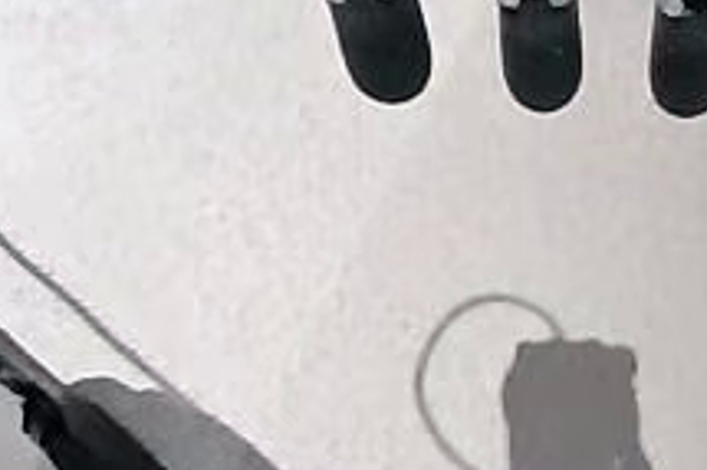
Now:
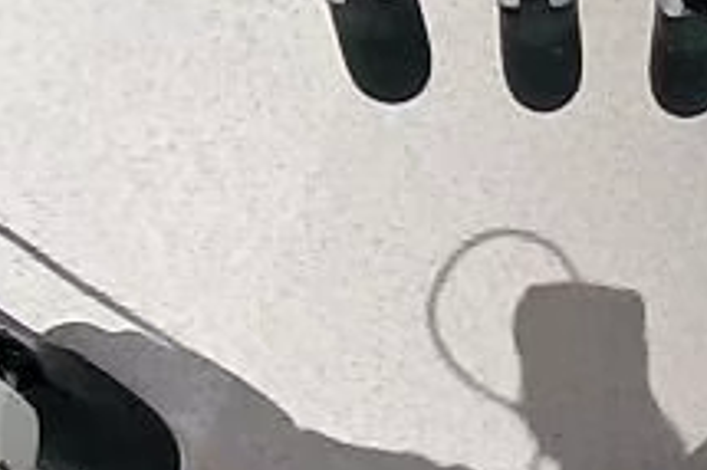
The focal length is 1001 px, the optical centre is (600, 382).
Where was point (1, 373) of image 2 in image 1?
[28, 426]
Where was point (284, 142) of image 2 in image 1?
[329, 225]
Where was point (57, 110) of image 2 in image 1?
[117, 173]
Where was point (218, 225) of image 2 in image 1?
[255, 296]
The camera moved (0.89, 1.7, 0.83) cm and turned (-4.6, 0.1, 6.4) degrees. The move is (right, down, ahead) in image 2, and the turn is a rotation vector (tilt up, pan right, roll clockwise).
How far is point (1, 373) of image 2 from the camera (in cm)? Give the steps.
Same point in image 1: (28, 426)
Lens distortion: too large to triangulate
Depth ~ 56.1 cm
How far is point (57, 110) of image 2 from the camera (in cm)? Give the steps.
Same point in image 1: (117, 173)
Lens distortion: too large to triangulate
Depth ~ 59.8 cm
